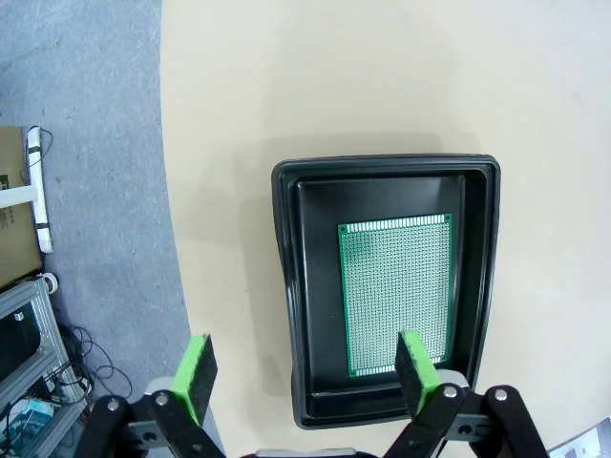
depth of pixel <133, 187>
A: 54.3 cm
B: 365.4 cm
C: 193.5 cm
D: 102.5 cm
D
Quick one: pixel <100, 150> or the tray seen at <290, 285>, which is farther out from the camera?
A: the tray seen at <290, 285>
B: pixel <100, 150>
B
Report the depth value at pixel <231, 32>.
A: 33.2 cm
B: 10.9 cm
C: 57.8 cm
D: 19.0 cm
D
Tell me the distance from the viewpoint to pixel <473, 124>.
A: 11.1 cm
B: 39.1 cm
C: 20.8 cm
C
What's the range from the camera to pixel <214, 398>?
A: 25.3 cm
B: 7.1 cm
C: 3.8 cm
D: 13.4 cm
A
